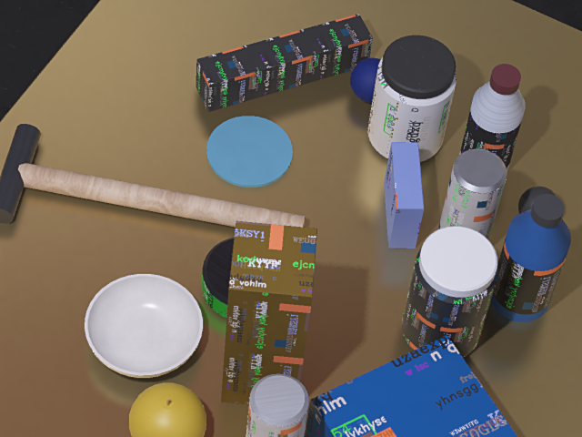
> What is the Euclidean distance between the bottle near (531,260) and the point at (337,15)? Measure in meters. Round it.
Around 0.4m.
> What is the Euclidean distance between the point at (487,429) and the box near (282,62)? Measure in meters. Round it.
Around 0.5m.
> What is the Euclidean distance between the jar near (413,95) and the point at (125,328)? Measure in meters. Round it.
Around 0.4m.
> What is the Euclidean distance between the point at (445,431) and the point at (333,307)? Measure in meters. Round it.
Around 0.2m.
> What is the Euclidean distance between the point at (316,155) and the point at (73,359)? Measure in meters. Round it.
Around 0.4m.
